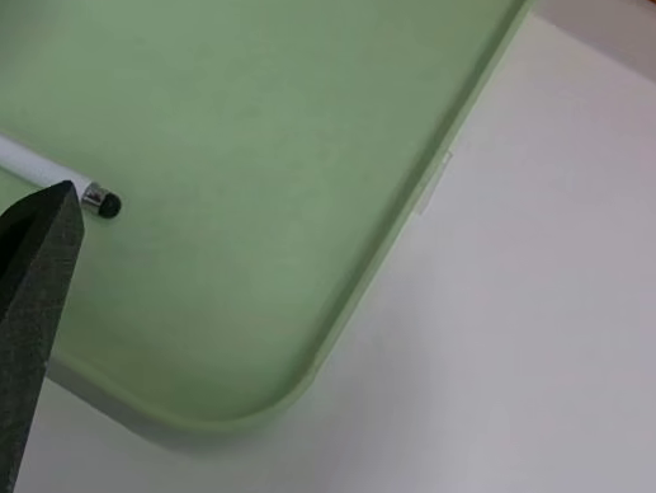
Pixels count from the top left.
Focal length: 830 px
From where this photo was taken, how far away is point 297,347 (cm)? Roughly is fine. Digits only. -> 25
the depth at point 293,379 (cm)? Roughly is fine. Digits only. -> 25
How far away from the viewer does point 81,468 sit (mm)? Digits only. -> 224
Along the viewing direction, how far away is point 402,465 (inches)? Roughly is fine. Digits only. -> 10
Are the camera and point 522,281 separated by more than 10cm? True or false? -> True
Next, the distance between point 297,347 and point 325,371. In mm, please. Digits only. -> 11
